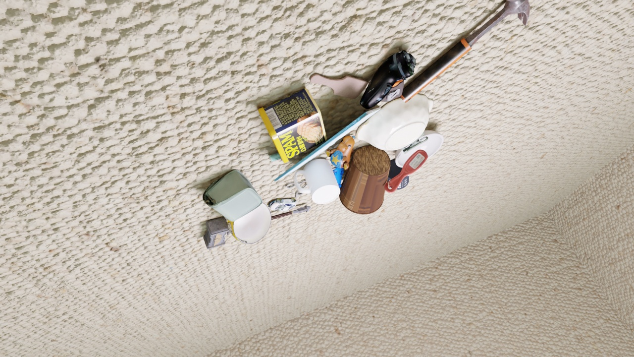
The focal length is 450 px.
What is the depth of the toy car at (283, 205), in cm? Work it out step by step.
Opposite edges: (267, 205), (296, 204)
Actual size parallel to the image plane ≈ 8.2 cm
Size in the image = √((296 − 267)² + (205 − 204)²) = 29 px
Depth = focal length × actual size ÷ size in the image = 450 × 8.2 ÷ 29 = 127.2 cm
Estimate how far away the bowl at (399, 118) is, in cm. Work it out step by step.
Opposite edges: (373, 145), (428, 98)
Actual size parallel to the image plane ≈ 18.2 cm
Size in the image = √((428 − 373)² + (145 − 98)²) = 72 px
Depth = focal length × actual size ÷ size in the image = 450 × 18.2 ÷ 72 = 113.8 cm
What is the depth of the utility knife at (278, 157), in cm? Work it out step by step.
Opposite edges: (269, 155), (325, 141)
Actual size parallel to the image plane ≈ 13.8 cm
Size in the image = √((325 − 269)² + (155 − 141)²) = 58 px
Depth = focal length × actual size ÷ size in the image = 450 × 13.8 ÷ 58 = 107.1 cm
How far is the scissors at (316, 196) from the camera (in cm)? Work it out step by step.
Opposite edges: (291, 184), (338, 193)
Actual size parallel to the image plane ≈ 13.2 cm
Size in the image = √((338 − 291)² + (193 − 184)²) = 48 px
Depth = focal length × actual size ÷ size in the image = 450 × 13.2 ÷ 48 = 123.8 cm
